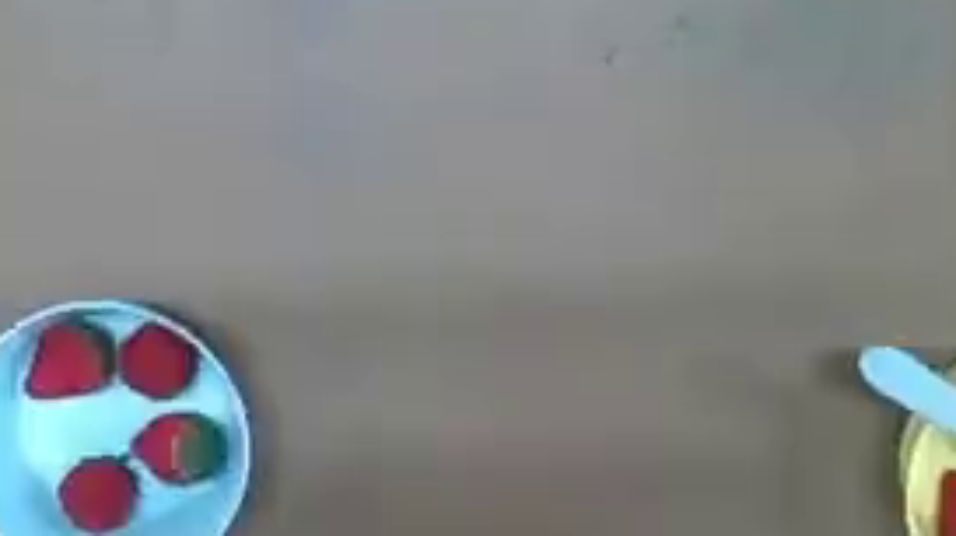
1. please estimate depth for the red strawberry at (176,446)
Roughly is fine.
Roughly 55 cm
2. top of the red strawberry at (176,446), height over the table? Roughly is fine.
Roughly 4 cm
